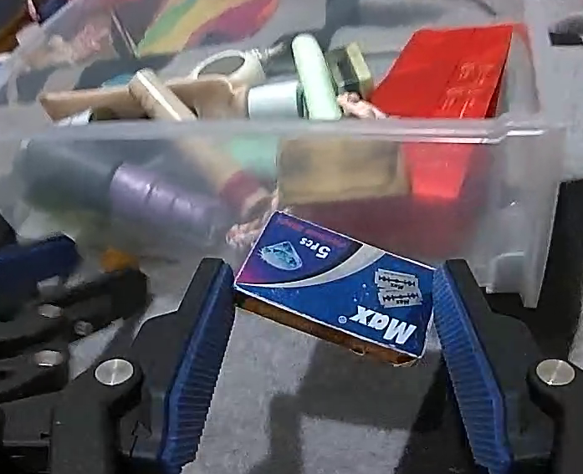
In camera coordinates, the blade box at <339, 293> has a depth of 12.4 centimeters.
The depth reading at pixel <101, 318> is 16.4 centimeters.
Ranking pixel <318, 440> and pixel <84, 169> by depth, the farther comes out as pixel <84, 169>.
